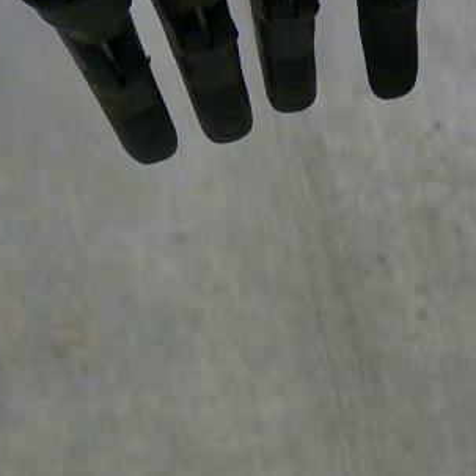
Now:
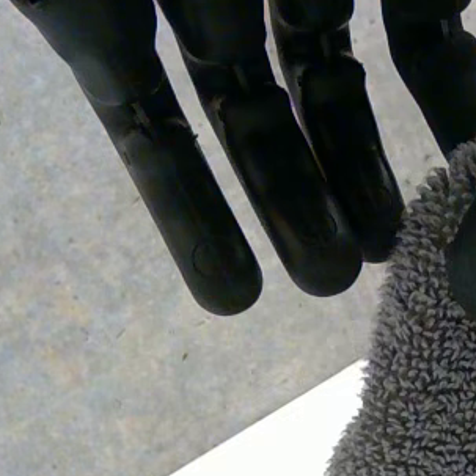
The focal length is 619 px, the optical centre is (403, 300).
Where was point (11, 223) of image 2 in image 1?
[61, 469]
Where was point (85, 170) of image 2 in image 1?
[148, 428]
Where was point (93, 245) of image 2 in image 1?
out of view
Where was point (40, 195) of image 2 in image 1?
[97, 445]
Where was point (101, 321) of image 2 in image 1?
out of view
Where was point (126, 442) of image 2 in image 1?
out of view
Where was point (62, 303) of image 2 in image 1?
out of view
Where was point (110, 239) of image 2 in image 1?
out of view
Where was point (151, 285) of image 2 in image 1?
out of view
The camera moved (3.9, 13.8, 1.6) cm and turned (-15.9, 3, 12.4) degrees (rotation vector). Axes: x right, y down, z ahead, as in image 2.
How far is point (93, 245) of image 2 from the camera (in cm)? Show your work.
Same point in image 1: out of view, so can't triangulate
Estimated depth ≈ 59.6 cm
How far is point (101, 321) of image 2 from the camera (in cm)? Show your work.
Same point in image 1: out of view, so can't triangulate
Estimated depth ≈ 60.2 cm
